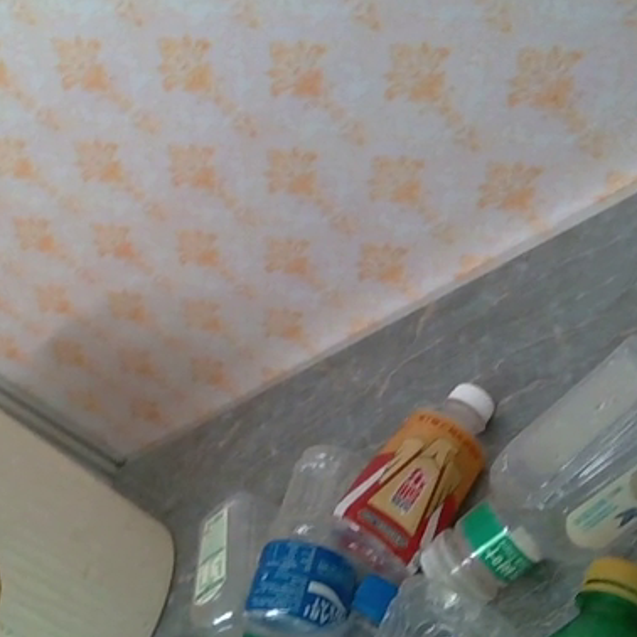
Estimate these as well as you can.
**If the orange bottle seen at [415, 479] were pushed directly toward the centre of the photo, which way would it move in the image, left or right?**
left

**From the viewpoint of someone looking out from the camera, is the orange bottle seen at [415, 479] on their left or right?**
right

